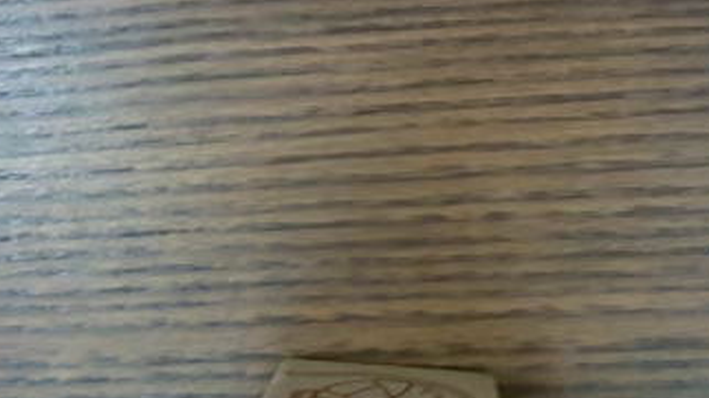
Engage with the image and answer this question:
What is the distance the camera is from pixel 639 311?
0.099m

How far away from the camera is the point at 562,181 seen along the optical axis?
9.8cm

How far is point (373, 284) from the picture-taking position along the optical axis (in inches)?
4.01

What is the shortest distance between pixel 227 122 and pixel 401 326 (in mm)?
38

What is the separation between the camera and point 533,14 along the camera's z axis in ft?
0.312

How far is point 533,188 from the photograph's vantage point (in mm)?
98

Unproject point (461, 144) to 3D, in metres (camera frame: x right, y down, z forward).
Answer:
(0.015, -0.008, 0.098)

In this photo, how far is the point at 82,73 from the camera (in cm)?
10.2

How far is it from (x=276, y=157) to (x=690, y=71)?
0.190 ft

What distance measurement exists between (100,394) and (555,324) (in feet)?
0.223

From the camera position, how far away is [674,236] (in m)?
0.097

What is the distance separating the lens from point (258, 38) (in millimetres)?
99

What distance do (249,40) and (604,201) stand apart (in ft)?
0.175

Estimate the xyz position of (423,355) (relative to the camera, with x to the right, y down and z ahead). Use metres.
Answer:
(0.010, 0.023, 0.103)

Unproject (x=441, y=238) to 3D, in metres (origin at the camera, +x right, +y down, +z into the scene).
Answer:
(0.012, 0.006, 0.100)

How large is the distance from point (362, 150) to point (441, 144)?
0.036 ft

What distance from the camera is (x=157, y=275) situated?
10.5 centimetres

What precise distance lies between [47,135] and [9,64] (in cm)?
1.1
